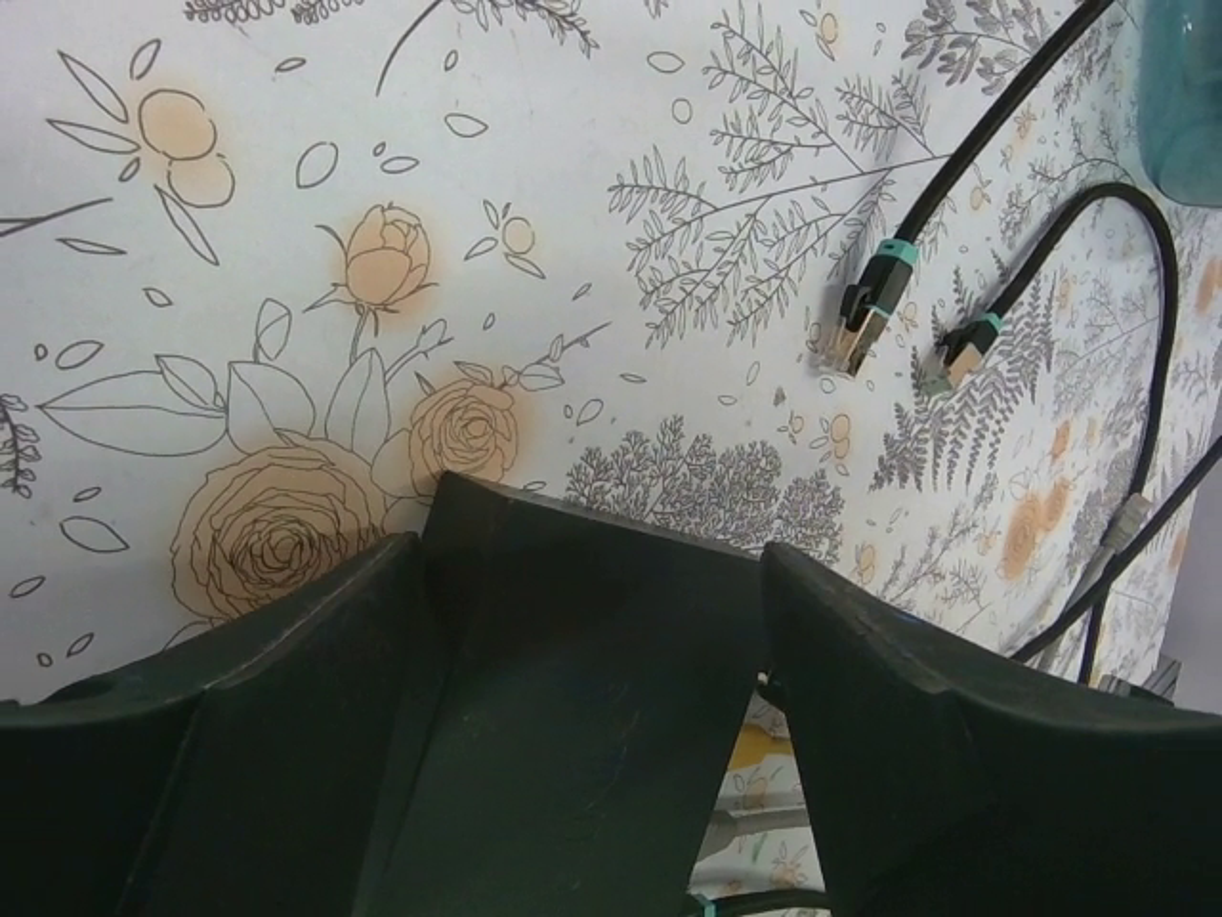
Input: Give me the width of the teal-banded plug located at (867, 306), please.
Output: Approximately 1.5 cm
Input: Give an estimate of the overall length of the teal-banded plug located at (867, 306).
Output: Approximately 4.1 cm
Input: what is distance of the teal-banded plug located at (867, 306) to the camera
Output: Approximately 22.0 cm
